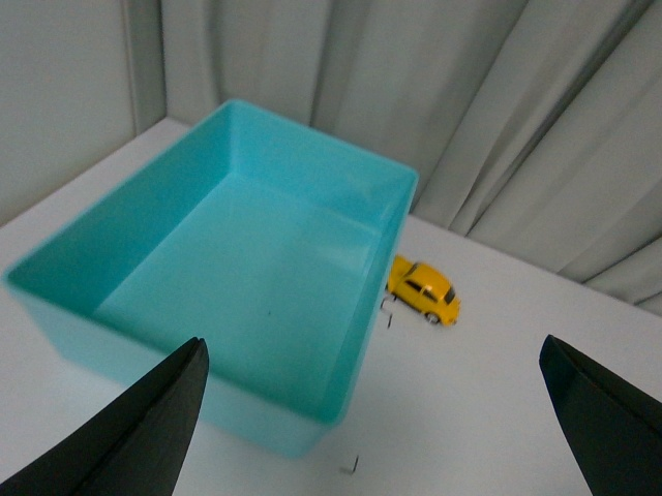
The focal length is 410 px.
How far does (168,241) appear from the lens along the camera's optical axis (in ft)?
1.472

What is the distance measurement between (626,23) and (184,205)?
1.545 ft

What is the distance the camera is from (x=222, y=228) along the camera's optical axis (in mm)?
482

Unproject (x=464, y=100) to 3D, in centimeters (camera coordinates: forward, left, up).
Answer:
(46.7, -15.3, 17.4)

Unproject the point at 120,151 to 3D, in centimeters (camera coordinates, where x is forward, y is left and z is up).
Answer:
(53.8, 27.6, 13.5)

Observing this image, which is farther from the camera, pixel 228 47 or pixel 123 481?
pixel 228 47

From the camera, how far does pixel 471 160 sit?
0.491 metres

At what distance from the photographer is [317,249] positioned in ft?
1.624

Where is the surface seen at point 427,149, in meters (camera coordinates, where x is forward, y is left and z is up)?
(0.524, -0.123, 0.133)

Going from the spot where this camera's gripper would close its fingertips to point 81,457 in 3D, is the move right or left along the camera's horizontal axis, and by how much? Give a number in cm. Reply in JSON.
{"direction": "left", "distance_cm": 4.7}

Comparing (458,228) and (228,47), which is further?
(458,228)

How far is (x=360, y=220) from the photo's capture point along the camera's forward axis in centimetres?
53.9

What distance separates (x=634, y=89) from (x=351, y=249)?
0.326 metres

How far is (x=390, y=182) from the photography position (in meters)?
0.488

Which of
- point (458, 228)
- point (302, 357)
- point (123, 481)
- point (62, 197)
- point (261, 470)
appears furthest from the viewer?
point (458, 228)

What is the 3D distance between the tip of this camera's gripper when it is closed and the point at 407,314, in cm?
37.3

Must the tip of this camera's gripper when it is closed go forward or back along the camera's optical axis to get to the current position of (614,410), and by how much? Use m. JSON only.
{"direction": "back", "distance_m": 0.024}

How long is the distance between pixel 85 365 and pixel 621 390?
14.18 inches

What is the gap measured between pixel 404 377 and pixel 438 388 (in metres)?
0.035

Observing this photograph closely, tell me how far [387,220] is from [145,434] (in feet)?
1.536

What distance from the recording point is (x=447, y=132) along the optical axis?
1.638 ft

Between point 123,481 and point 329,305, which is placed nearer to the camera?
point 123,481

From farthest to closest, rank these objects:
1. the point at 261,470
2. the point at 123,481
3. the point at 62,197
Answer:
the point at 62,197 → the point at 261,470 → the point at 123,481

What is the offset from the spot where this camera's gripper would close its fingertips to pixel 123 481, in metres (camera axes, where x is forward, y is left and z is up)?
(-0.035, 0.043, -0.016)

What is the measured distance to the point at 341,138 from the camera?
0.529m

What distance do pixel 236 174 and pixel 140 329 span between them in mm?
254

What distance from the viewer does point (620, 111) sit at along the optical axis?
40.3 centimetres
